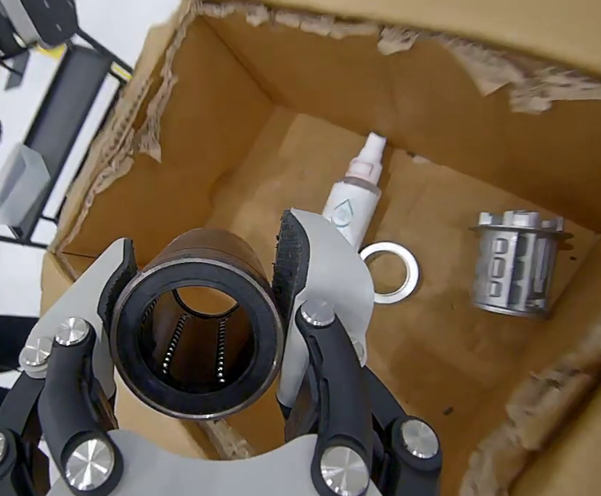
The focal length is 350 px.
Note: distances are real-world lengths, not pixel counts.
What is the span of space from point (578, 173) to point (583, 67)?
8.3 centimetres

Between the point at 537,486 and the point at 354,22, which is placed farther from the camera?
the point at 354,22

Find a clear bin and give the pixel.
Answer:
[18, 184]

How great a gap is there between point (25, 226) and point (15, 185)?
140 mm

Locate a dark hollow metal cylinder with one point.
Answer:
(197, 321)

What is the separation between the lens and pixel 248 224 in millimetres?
361

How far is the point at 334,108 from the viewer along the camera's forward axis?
11.92 inches

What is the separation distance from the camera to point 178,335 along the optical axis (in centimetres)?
11.3

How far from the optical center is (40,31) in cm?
22.2

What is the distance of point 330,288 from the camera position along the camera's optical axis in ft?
0.32

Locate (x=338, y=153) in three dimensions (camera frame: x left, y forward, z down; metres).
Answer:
(-0.033, 0.336, -0.088)

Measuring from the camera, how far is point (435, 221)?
0.30m

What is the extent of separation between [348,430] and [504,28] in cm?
16.2

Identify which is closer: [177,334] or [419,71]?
[177,334]

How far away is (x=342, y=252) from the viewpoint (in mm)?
104

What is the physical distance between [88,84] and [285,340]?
1266 millimetres

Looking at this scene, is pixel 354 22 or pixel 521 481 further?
pixel 354 22

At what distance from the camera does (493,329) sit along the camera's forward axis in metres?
0.27

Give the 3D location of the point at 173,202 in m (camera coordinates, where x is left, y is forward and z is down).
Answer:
(0.124, 0.319, -0.042)

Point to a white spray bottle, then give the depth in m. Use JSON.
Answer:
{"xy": [359, 190], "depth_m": 0.288}

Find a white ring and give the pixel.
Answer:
(393, 272)
